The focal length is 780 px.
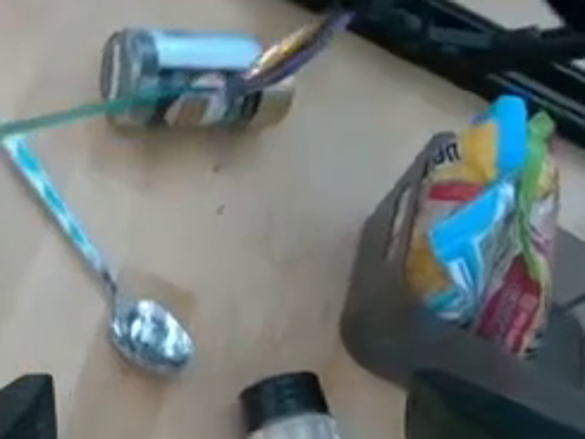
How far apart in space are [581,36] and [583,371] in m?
0.247

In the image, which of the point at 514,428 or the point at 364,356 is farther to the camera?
the point at 364,356

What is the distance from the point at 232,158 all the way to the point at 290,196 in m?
0.046

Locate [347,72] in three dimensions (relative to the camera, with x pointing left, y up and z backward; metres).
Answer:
(-0.039, 0.112, -0.615)

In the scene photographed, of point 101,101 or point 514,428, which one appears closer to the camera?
point 514,428

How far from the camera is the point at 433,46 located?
0.647 m

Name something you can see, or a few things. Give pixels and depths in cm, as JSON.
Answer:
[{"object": "spoon", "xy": [151, 335], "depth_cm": 40.0}]

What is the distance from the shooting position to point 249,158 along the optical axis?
1.713 feet

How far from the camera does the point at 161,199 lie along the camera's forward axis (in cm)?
47.2

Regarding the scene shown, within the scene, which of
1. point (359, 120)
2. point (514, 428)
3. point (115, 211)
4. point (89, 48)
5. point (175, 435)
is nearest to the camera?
point (514, 428)

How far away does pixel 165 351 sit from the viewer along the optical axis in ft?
1.300

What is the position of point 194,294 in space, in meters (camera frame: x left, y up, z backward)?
(0.058, -0.044, -0.448)

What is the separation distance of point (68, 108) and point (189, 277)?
0.440 ft

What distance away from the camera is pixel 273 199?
0.513 metres

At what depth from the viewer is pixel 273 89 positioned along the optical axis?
498 mm

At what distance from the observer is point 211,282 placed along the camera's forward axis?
45.7cm

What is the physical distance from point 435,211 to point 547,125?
9.2 centimetres

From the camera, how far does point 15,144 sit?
1.425 ft
